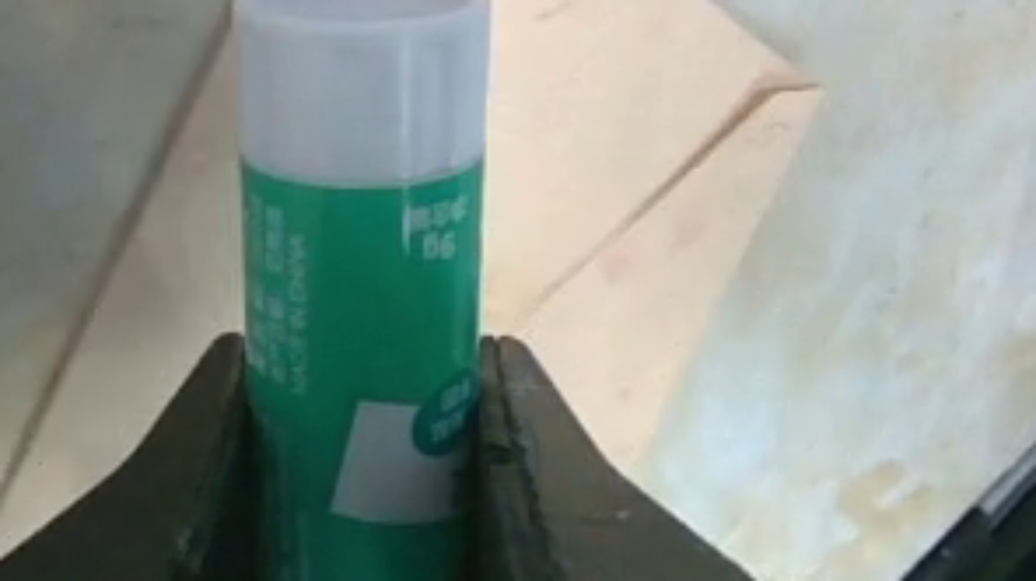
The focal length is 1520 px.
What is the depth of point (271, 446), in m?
0.123
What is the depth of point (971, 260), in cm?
30.8
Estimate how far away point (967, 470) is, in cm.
35.7
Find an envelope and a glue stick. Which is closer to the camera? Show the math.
Envelope: at (649, 110), depth ≈ 20.3 cm
Glue stick: at (362, 43), depth ≈ 10.8 cm
Depths: 10.8 < 20.3
Closer to the camera: glue stick
